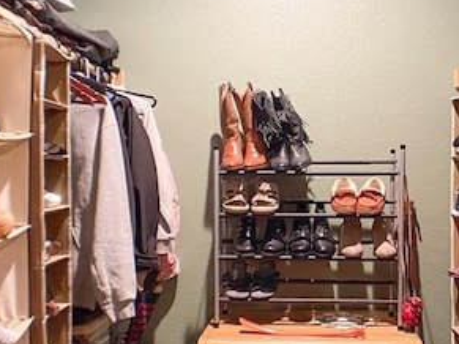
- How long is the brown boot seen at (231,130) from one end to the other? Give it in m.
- 0.29 m
